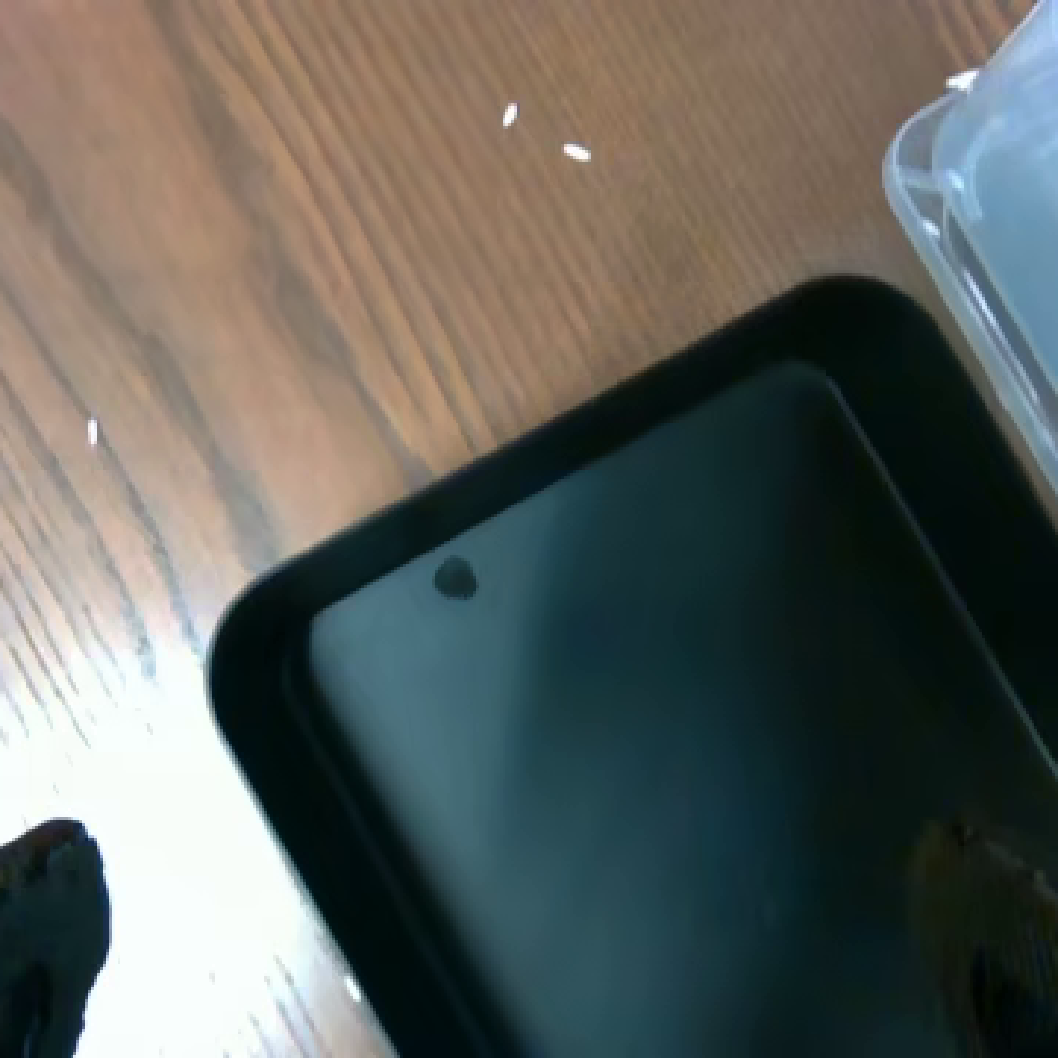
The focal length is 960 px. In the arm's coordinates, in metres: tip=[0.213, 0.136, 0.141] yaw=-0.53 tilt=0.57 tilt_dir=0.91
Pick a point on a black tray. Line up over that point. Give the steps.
Black tray: at (715, 645)
Spot straight below the gripper: (449, 727)
Gap right in the image ≈ 0.071 m
Gap up in the image ≈ 0.022 m
Image right, in the arm's axes = (cos(yaw), sin(yaw)) = (cos(-0.53), sin(-0.53)) = (0.863, -0.506)
Image up, in the arm's axes = (-sin(yaw), cos(yaw)) = (0.506, 0.863)
Move = gap right * image right + gap up * image up = 0.071 * (0.863, -0.506) + 0.022 * (0.506, 0.863) = (0.072, -0.017) m
New position = tip + move = (0.213, 0.136) + (0.072, -0.017) = (0.285, 0.119) m
Length of the move = sqrt(0.072^2 + (-0.017)^2) = 0.074 m
Lined up before moving (within 0.02 m)? 0.074 >= 0.02, so no
